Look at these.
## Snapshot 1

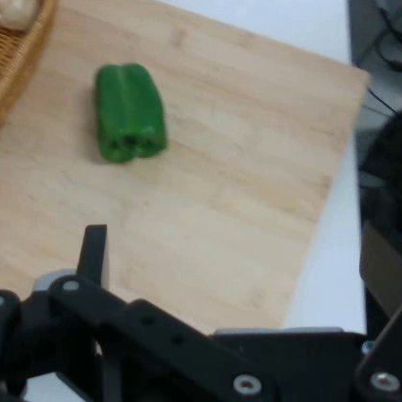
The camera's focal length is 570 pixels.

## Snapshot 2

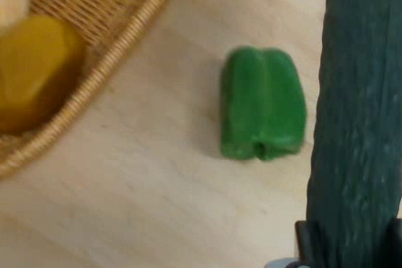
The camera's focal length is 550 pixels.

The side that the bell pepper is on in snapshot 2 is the right.
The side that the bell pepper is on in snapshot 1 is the left.
